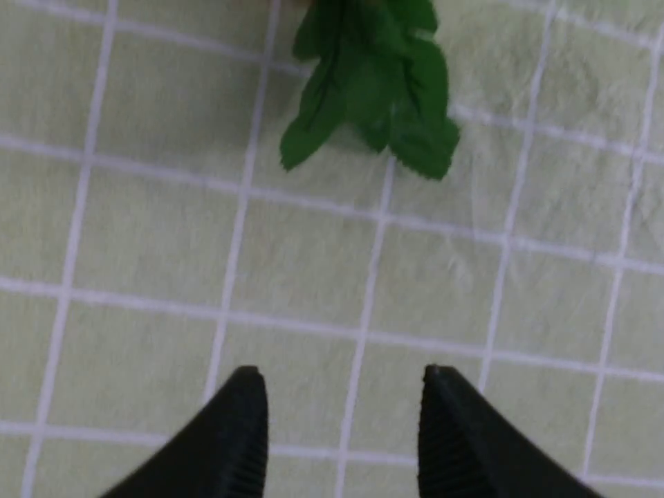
Looking at this photo, is the point at (607, 200) or the point at (77, 194) farther from where the picture was taken?
point at (607, 200)
I'm wondering how far the point at (398, 232) is from the point at (77, 194). (Unit: millimeters) Number only.
102
Of the two, the point at (320, 180) and the point at (646, 455), which one is farther back?
point at (646, 455)
From the camera, how far is the point at (262, 206) (millimeters)? Number only.
202
Next, the distance between the point at (603, 125) and the point at (646, 455). (Unit: millimeters) Number only.
128
